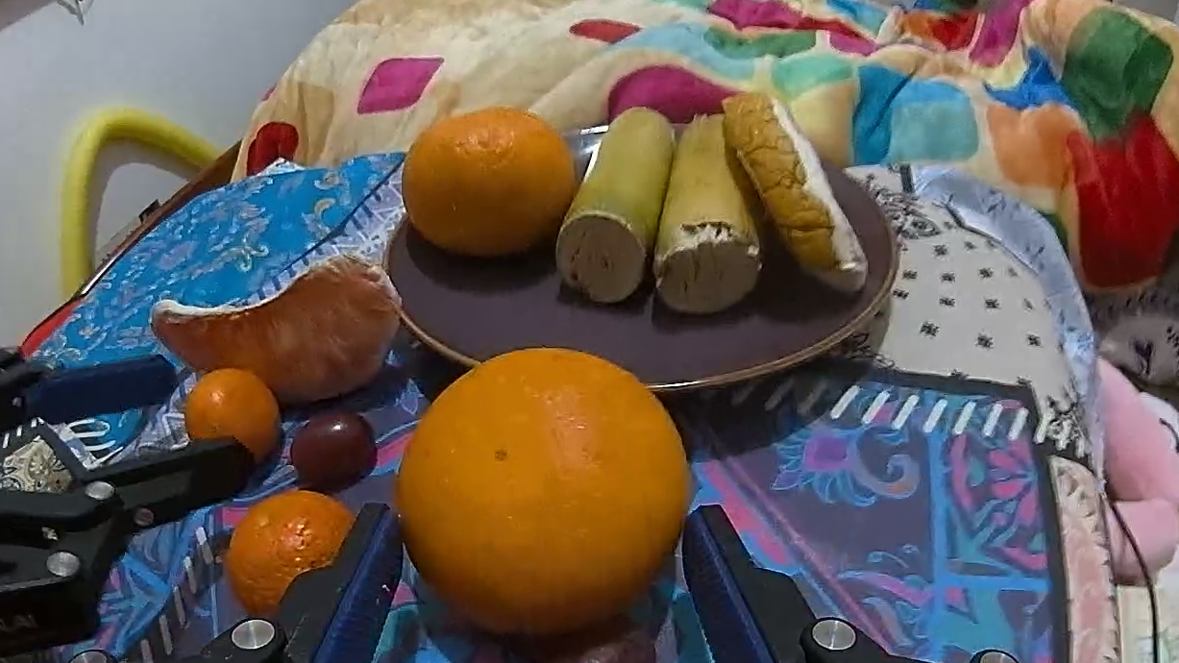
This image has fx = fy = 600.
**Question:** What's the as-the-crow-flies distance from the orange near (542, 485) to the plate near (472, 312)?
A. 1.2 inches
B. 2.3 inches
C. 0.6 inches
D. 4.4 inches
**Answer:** D

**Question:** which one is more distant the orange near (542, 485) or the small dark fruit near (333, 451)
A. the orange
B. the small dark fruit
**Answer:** B

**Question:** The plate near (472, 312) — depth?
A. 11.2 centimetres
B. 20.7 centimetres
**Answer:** B

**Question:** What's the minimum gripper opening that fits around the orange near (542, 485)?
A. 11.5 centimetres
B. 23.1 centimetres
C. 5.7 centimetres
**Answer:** C

